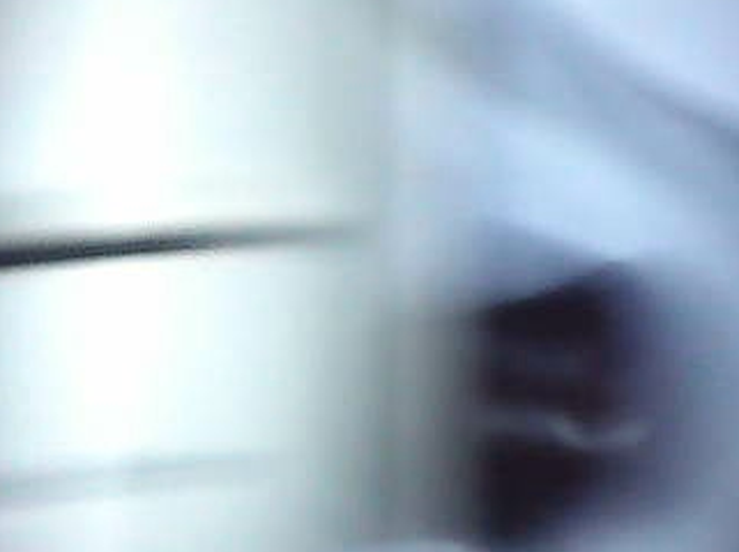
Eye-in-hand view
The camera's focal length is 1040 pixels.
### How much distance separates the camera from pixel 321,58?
Depth: 106 millimetres.

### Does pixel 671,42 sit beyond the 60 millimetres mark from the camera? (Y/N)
Y.

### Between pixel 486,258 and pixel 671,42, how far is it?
I'd say 30 millimetres.

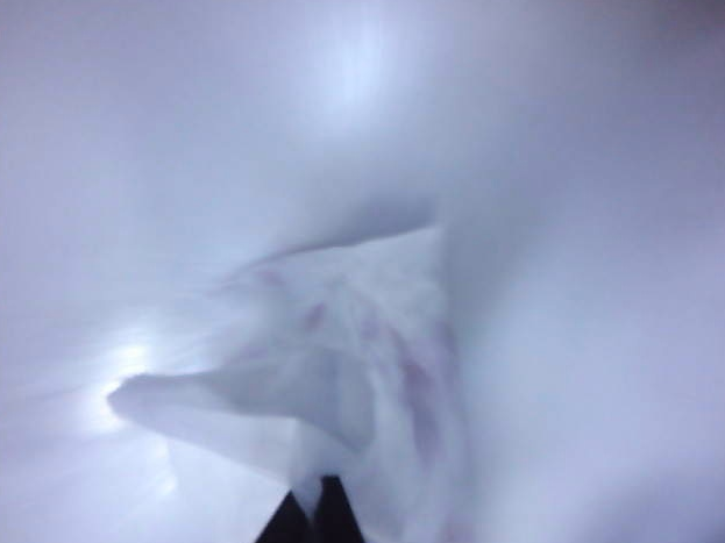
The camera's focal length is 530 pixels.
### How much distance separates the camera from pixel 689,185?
Depth: 140 millimetres.

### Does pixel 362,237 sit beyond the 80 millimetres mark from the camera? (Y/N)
Y.

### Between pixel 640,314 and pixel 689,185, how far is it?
I'd say 39 millimetres.

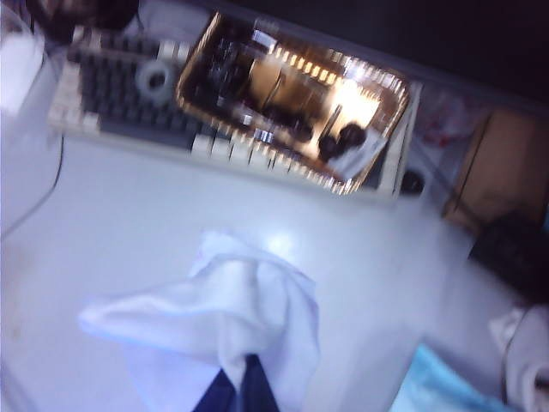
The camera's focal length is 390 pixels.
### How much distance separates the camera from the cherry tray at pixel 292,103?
Depth: 430 millimetres.

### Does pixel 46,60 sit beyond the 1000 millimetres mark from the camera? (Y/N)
N.

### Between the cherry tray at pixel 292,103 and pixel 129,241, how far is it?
I'd say 247 millimetres.

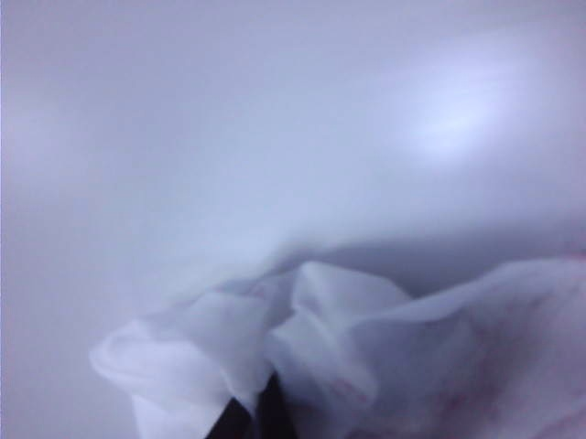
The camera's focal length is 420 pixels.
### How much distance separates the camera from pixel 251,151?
Depth: 105 millimetres.

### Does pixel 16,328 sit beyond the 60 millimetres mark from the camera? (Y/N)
Y.

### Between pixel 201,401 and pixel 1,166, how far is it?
I'd say 100 millimetres.

